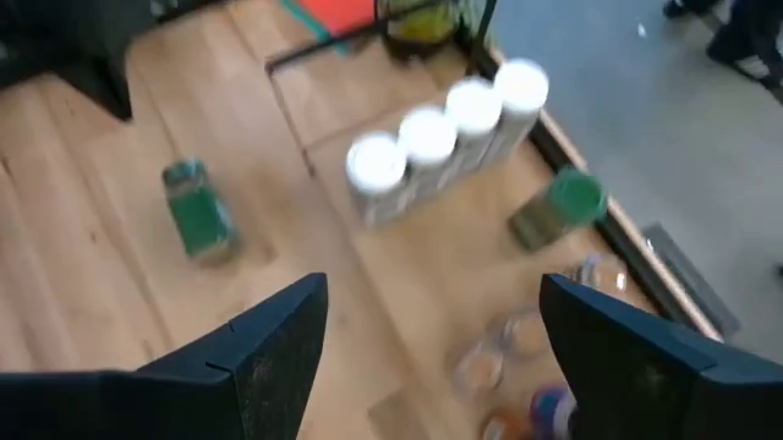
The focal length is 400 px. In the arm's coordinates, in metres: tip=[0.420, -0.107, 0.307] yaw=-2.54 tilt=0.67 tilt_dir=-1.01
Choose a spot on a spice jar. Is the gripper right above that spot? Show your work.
Spice jar: pixel (204, 225)
Spot straight below the gripper: (401, 330)
Offset right in the picture ≈ -0.194 m
Offset up in the picture ≈ 0.098 m
Picture right, in the arm's axes = (cos(yaw), sin(yaw)) = (cos(-2.54), sin(-2.54)) = (-0.824, -0.566)
Picture up, in the arm's axes = (-sin(yaw), cos(yaw)) = (0.566, -0.824)
Move = offset right × picture right + offset up × picture up = -0.194 × (-0.824, -0.566) + 0.098 × (0.566, -0.824) = (0.215, 0.029) m
Target = tip + move = (0.420, -0.107) + (0.215, 0.029) = (0.635, -0.078) m
Length of the move = √(0.215² + 0.029²) = 0.217 m
Lined up (within 0.02 m)? 0.217 ≥ 0.02, so no
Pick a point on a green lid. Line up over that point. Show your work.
Green lid: pixel (578, 196)
Spot straight below the gripper: (401, 330)
Offset right in the picture ≈ 0.127 m
Offset up in the picture ≈ 0.093 m
Picture right, in the arm's axes = (cos(yaw), sin(yaw)) = (cos(-2.54), sin(-2.54)) = (-0.824, -0.566)
Picture up, in the arm's axes = (-sin(yaw), cos(yaw)) = (0.566, -0.824)
Move = offset right × picture right + offset up × picture up = 0.127 × (-0.824, -0.566) + 0.093 × (0.566, -0.824) = (-0.052, -0.149) m
Target = tip + move = (0.420, -0.107) + (-0.052, -0.149) = (0.368, -0.256) m
Length of the move = √((-0.052)² + (-0.149)²) = 0.158 m
Lined up before the move (within 0.02 m)? 0.158 ≥ 0.02, so no
